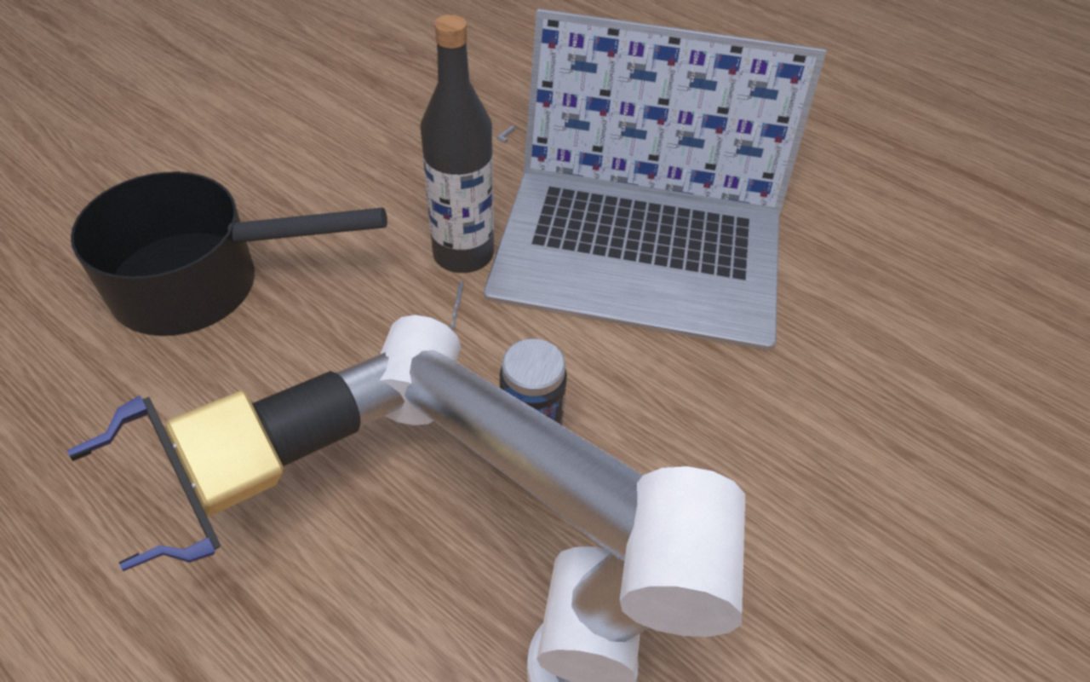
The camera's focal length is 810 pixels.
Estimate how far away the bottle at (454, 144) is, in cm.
84.5
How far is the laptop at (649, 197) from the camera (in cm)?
95.5
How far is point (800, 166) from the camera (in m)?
1.129
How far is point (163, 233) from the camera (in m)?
0.982
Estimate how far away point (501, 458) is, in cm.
58.8
